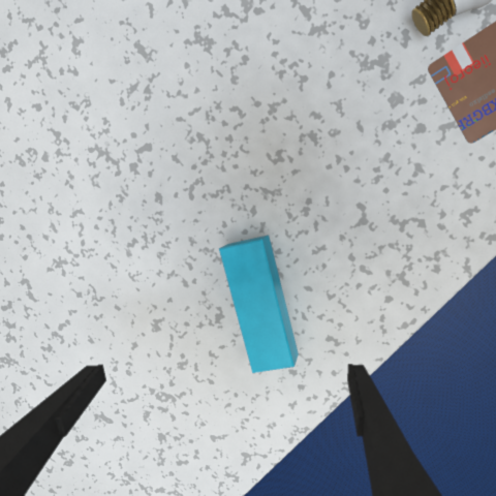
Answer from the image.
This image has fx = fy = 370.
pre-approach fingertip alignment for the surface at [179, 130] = 49 mm to the left, 98 mm up
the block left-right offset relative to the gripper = 7 mm to the right
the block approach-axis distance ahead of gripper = 79 mm
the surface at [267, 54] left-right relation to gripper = Right
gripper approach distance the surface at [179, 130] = 125 mm
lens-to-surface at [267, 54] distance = 233 mm
